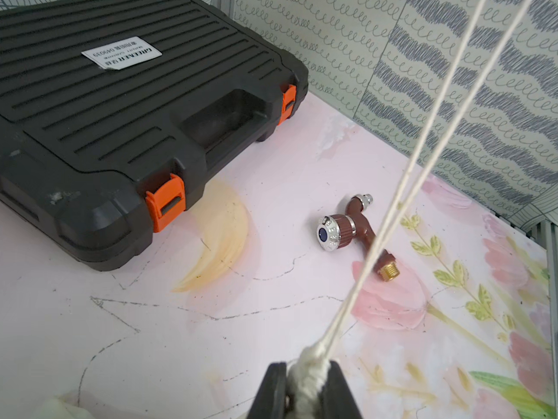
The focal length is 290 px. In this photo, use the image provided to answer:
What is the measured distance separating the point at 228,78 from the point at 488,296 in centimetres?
42.3

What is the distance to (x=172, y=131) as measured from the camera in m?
0.288

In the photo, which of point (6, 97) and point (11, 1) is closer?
point (6, 97)

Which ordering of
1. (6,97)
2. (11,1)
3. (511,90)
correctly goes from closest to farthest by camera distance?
(6,97) → (11,1) → (511,90)

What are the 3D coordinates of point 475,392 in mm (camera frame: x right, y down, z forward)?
(206, 179, 285)

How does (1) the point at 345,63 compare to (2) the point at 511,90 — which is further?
(1) the point at 345,63

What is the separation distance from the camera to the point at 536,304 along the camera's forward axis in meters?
0.372

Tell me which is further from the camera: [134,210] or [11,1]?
[11,1]

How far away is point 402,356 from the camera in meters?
0.291

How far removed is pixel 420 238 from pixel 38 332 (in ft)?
1.370

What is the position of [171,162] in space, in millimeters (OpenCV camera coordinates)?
(-94, -40, 271)

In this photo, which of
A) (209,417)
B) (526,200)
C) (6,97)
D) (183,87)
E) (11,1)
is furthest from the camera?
(526,200)

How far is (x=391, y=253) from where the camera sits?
0.367 meters

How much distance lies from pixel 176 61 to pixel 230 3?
344 mm

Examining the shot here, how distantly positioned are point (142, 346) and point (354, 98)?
20.79 inches

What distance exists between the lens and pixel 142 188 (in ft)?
0.830

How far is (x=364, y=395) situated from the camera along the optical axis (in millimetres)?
263

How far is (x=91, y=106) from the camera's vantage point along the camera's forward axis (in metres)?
0.282

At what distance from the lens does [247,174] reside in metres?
0.388

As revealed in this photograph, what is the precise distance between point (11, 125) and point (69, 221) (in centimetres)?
9.7

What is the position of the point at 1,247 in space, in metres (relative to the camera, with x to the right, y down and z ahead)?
(-0.238, 0.031, 0.272)

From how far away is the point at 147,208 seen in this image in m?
0.266

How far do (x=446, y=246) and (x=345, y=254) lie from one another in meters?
0.164
